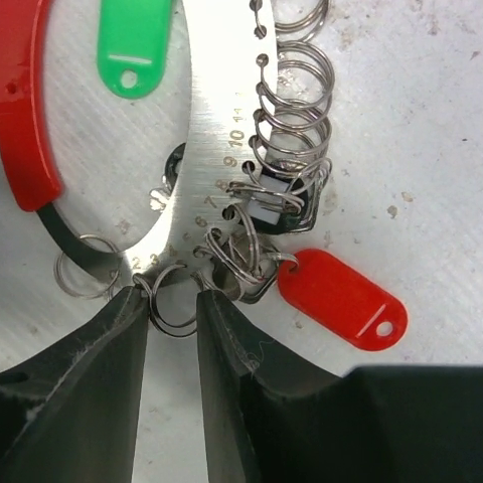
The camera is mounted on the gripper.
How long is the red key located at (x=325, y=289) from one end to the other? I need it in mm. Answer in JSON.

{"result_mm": 48}

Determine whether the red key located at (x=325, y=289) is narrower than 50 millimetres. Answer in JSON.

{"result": true}

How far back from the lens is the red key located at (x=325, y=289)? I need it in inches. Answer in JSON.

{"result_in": 5.9}

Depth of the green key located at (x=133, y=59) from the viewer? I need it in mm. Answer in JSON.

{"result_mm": 140}

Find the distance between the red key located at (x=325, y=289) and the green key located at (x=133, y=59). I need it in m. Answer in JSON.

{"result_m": 0.099}

